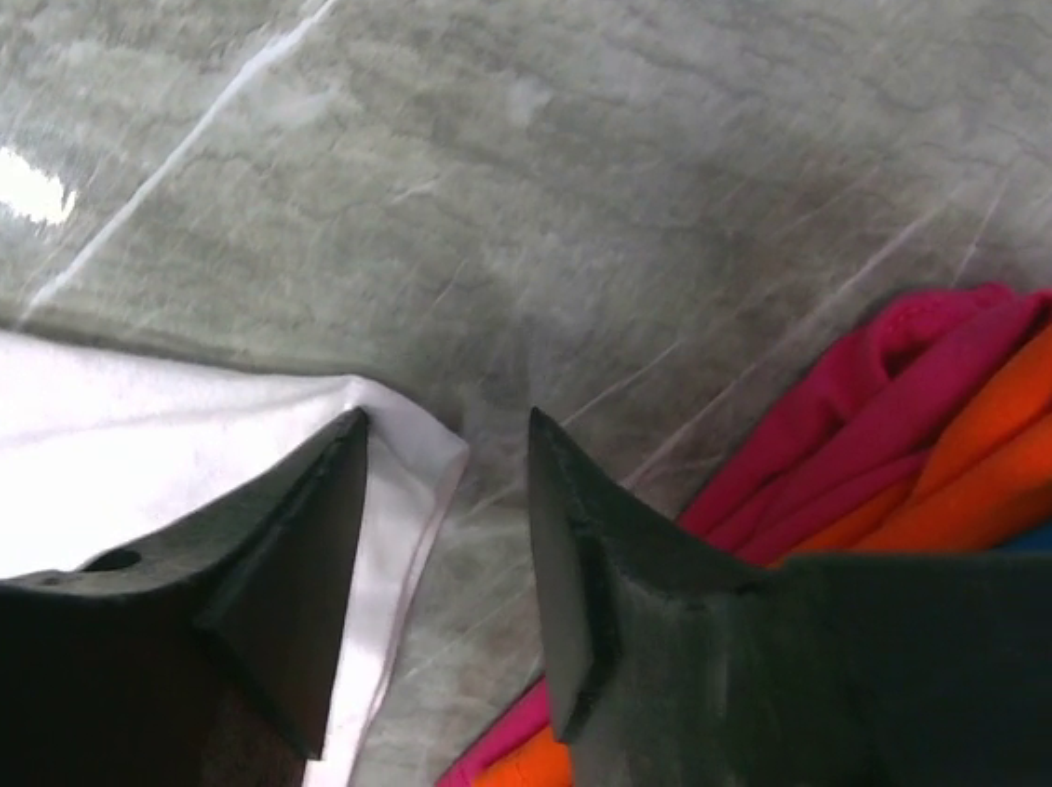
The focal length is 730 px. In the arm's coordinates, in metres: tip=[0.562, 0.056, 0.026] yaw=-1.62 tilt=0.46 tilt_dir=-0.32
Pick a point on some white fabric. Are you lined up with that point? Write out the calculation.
White fabric: at (19, 453)
Going straight down, the gripper lands at: (442, 411)
Error right in the picture: about -0.084 m
Error up in the picture: about -0.001 m
Picture right, in the arm's axes = (cos(yaw), sin(yaw)) = (cos(-1.62), sin(-1.62)) = (-0.049, -0.999)
Picture up, in the arm's axes = (-sin(yaw), cos(yaw)) = (0.999, -0.049)
Move = error right * picture right + error up * picture up = -0.084 * (-0.049, -0.999) + (-0.001) * (0.999, -0.049) = (0.003, 0.084) m
New position = tip + move = (0.562, 0.056) + (0.003, 0.084) = (0.565, 0.140) m
Length of the move = sqrt(0.003^2 + 0.084^2) = 0.084 m
Lined up (within 0.02 m)? 0.084 >= 0.02, so no
